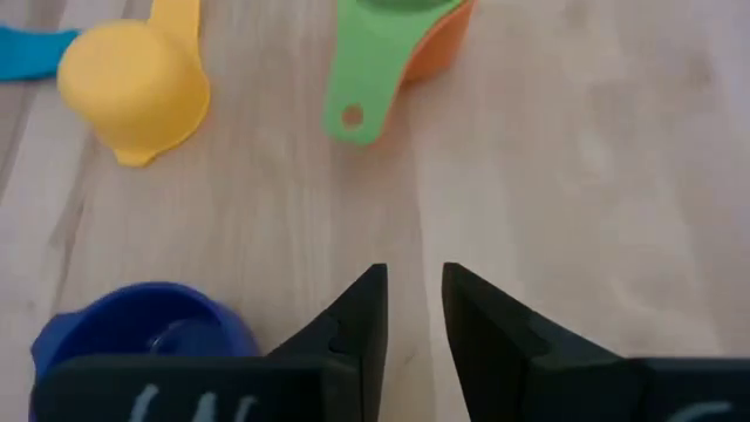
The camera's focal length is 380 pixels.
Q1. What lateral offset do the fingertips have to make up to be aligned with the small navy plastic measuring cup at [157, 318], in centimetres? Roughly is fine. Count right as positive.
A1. -10

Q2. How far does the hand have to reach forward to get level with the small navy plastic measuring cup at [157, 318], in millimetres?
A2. 34

